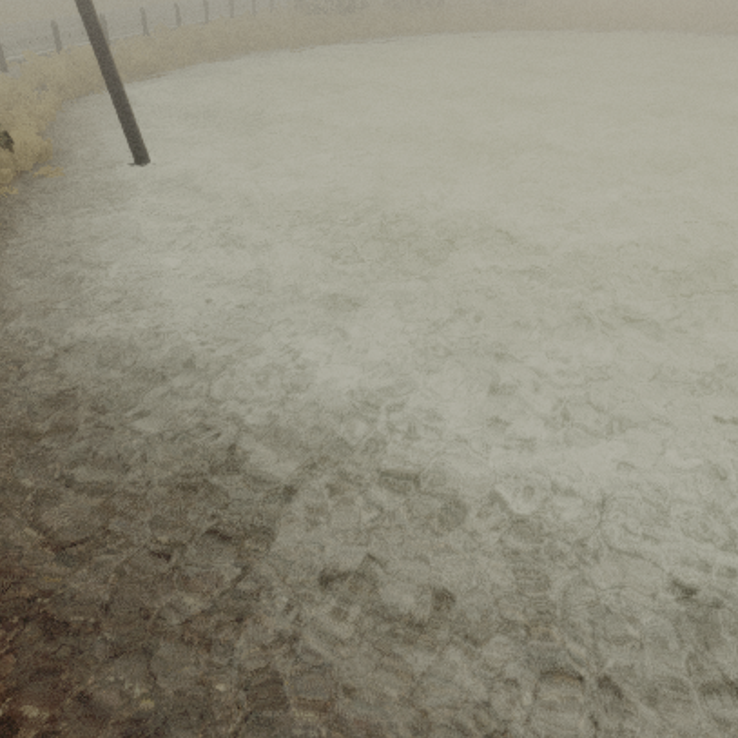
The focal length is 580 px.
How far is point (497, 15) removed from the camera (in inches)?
1230

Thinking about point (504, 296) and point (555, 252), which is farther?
point (555, 252)

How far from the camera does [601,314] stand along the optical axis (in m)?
7.14

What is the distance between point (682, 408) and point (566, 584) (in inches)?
103

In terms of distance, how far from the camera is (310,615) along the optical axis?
3.42 meters

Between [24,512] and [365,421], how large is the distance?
9.03 feet

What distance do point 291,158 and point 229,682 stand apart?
34.0 feet

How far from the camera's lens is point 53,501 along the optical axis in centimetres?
390

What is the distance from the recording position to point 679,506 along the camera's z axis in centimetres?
459

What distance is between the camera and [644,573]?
13.2 ft

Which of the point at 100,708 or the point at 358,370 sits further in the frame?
the point at 358,370

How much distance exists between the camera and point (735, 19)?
1240 inches

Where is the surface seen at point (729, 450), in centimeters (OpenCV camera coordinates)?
(299, 71, 524)

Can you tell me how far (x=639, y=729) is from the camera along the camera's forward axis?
10.2 feet

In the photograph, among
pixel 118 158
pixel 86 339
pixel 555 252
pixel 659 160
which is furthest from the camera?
pixel 659 160

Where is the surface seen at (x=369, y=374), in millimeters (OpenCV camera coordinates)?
(-30, 66, 5661)

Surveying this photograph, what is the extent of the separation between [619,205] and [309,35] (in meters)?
19.1

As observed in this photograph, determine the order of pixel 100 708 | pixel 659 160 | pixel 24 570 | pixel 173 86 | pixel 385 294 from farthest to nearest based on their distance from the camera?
pixel 173 86
pixel 659 160
pixel 385 294
pixel 24 570
pixel 100 708

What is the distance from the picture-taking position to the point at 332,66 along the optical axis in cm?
2082

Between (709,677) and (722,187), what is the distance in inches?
414

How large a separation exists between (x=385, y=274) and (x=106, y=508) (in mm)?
4739

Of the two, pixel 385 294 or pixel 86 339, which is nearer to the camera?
pixel 86 339

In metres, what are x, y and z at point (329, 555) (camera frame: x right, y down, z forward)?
(-0.28, 1.26, 3.80)
